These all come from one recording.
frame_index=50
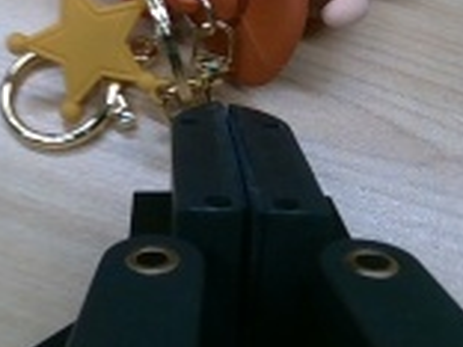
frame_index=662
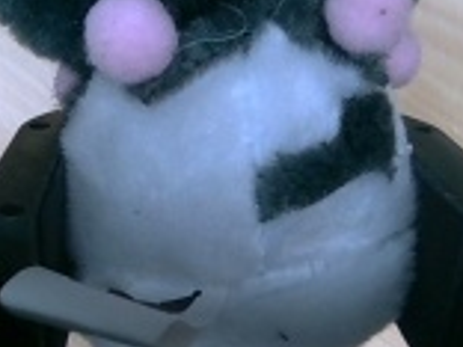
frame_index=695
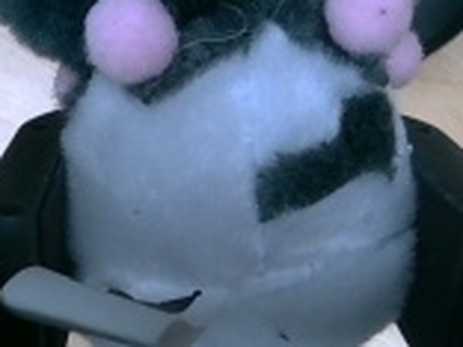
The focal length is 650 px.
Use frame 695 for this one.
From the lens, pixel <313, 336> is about 3in away.
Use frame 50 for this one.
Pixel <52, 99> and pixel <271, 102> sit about 2in from each other.
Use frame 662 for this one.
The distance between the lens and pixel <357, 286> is 3in.
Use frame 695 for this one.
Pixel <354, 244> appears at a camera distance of 3in.
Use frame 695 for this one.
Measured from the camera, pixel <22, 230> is 3in away.
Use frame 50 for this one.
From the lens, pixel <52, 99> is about 5in away.
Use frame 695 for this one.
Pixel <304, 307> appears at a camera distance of 3in.
